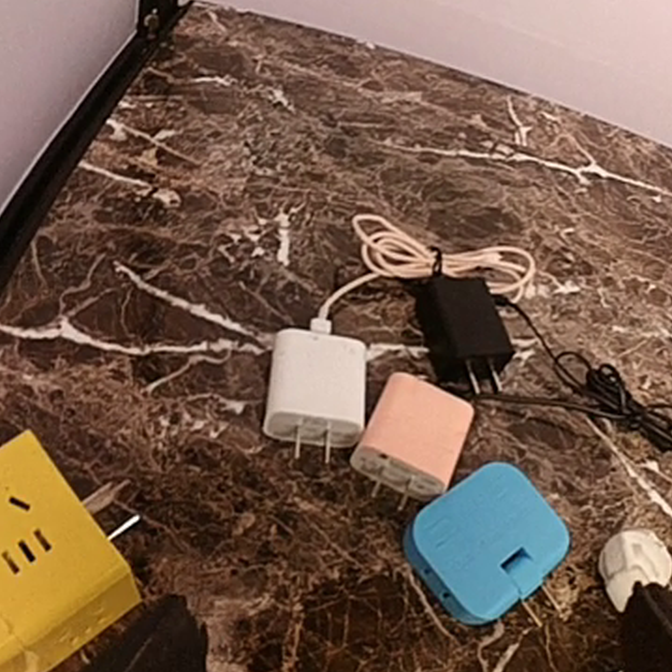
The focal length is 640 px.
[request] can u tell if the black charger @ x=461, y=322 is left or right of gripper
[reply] Right, no doubt.
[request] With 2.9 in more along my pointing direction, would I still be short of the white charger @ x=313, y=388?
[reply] yep
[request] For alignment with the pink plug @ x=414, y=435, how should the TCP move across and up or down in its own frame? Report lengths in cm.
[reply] To center the pink plug @ x=414, y=435 on the tool axis, the gripper moves 0.3 cm right and 7.8 cm down.
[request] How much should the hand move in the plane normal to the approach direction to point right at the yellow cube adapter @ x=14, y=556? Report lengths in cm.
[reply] It's 11.9 cm left and 5.1 cm down in the gripper's frame.
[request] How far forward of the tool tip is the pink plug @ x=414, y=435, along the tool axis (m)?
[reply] Around 0.155 m to go.
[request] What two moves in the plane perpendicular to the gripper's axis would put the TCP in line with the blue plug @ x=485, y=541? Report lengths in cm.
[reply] The in-plane displacement from the gripper axis to the blue plug @ x=485, y=541 amounts to 3.3 cm right and 11.4 cm down.
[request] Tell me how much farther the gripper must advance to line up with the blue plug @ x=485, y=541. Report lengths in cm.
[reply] About 12.7 cm, forward only.
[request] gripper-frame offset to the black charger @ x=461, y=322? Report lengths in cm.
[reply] In the gripper's own frame, the offset from the fingertips to the black charger @ x=461, y=322 is 2.7 cm right, 5.7 cm down and 21.9 cm forward.
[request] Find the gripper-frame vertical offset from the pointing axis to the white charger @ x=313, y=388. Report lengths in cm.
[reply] The gripper's vertical error to the white charger @ x=313, y=388, expressed in its own frame, is 6.0 cm down.
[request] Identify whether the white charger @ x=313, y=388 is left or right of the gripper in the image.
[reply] Left for the white charger @ x=313, y=388.
